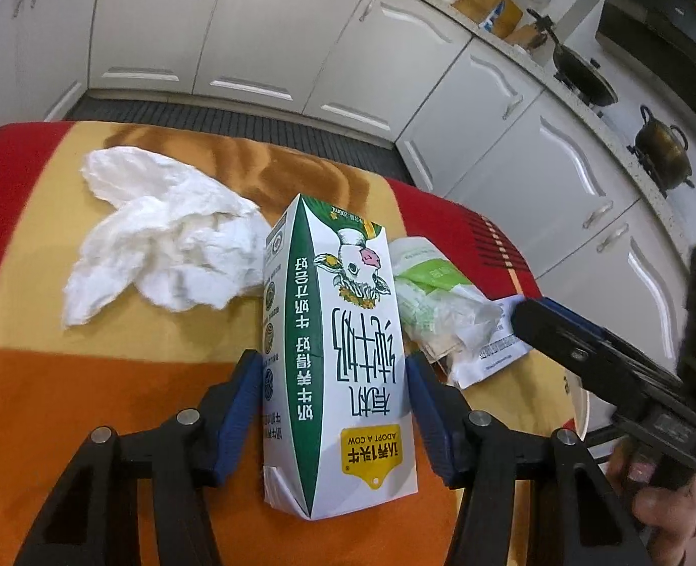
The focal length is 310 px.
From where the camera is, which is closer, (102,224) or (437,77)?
(102,224)

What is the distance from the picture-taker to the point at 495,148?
87.2 centimetres

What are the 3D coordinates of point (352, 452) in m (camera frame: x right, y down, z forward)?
(0.002, 0.054, 0.090)

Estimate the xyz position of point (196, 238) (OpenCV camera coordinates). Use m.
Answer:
(-0.062, -0.018, 0.116)

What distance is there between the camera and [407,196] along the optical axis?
25.5 cm

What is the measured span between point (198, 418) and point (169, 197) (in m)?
0.090

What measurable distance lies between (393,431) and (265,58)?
3.962 ft

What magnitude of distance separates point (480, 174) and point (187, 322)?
1041mm

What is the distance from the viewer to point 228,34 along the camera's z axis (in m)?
0.754

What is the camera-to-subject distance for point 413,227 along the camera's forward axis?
23.5 centimetres

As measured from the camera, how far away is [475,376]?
0.509 feet

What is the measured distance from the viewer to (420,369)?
0.105 metres

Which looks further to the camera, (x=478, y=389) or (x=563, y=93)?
(x=563, y=93)

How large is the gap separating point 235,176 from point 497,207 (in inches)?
35.43

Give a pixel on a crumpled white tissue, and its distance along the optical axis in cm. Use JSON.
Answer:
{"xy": [161, 252], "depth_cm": 11.4}

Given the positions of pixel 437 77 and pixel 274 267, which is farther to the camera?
pixel 437 77

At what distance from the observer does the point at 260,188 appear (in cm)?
18.4

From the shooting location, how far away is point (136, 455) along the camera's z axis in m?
0.060
